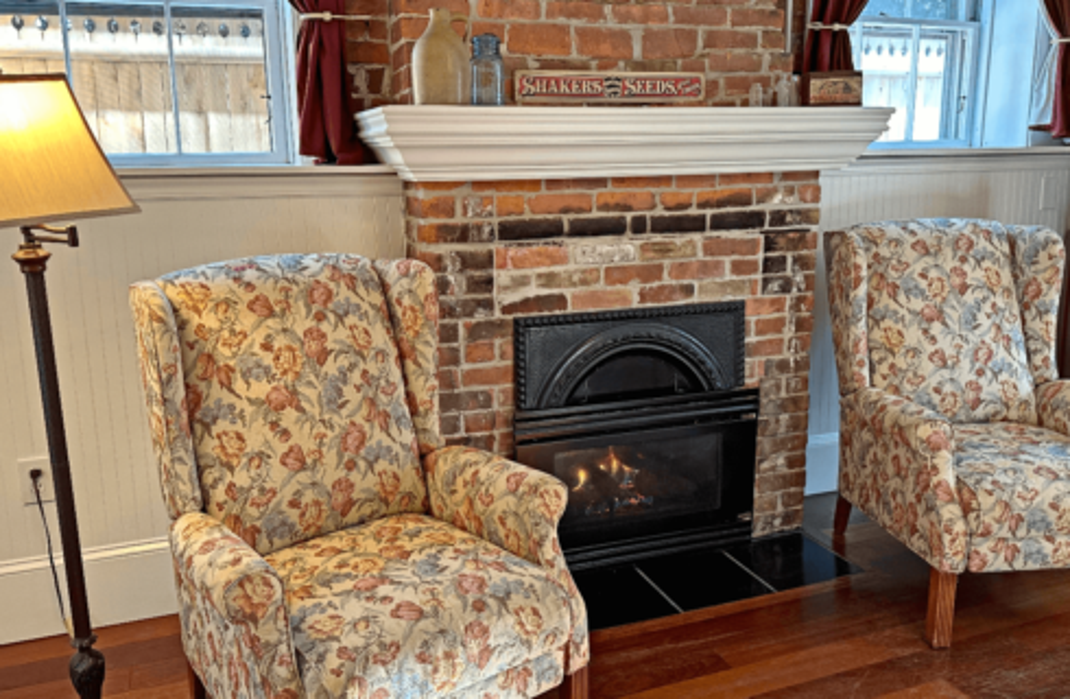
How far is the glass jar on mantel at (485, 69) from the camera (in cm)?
247.5
